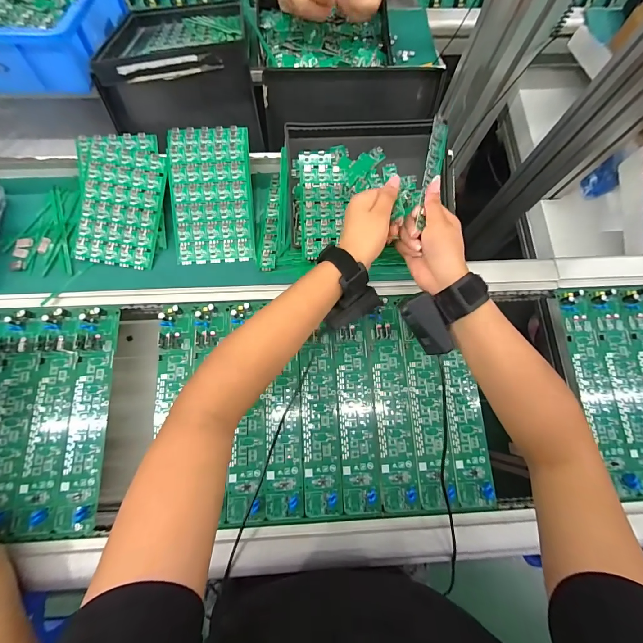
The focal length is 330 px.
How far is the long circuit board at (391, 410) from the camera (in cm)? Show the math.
Opposite edges: (386, 305), (400, 514)
Real span ≈ 27.8 cm
Span in pixels = √((400 − 386)² + (514 − 305)²) = 209 px
Depth = focal length × real span / span in pixels = 330 × 27.8 / 209 = 43.9 cm
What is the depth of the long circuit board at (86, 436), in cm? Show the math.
Opposite edges: (99, 308), (74, 537)
Real span ≈ 29.7 cm
Span in pixels = √((99 − 74)² + (537 − 308)²) = 230 px
Depth = focal length × real span / span in pixels = 330 × 29.7 / 230 = 42.6 cm
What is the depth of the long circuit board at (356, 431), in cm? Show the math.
Opposite edges: (351, 324), (362, 517)
Real span ≈ 25.6 cm
Span in pixels = √((362 − 351)² + (517 − 324)²) = 193 px
Depth = focal length × real span / span in pixels = 330 × 25.6 / 193 = 43.8 cm
